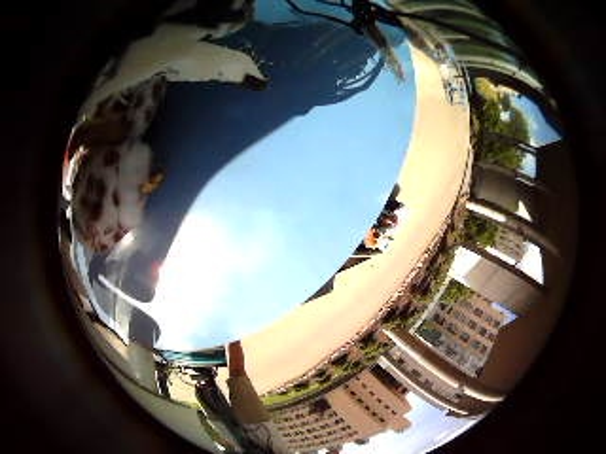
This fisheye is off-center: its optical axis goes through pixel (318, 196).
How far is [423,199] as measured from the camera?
90.92 inches

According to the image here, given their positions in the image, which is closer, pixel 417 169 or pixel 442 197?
pixel 417 169

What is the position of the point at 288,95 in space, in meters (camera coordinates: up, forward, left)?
(0.112, 0.114, 0.028)

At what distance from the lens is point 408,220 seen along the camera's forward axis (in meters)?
2.19

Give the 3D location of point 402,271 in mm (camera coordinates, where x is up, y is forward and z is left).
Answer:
(-1552, 3080, -2128)

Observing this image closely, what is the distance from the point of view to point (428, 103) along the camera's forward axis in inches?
62.12

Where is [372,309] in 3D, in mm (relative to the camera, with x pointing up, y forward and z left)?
(-2488, 2969, -1360)

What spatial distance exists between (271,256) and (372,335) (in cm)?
519.4

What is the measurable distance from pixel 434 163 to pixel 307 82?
3.18 m

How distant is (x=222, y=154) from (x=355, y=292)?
248.3 cm

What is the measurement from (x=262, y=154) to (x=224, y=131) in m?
0.04

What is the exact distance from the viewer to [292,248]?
17.7 cm

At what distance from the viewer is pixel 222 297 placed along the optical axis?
146mm

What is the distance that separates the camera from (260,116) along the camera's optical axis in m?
0.11

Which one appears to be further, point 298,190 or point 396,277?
point 396,277

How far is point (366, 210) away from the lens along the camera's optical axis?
226mm

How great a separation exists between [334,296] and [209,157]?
2.10m

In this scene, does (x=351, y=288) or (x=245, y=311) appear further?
(x=351, y=288)

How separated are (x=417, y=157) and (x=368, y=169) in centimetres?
222.5

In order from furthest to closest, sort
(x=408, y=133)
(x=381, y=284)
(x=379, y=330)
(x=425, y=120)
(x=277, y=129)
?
1. (x=379, y=330)
2. (x=381, y=284)
3. (x=425, y=120)
4. (x=408, y=133)
5. (x=277, y=129)

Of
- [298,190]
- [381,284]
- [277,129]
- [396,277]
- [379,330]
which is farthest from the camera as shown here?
[379,330]

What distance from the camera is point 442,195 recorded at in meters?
3.03

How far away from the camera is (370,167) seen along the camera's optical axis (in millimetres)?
199
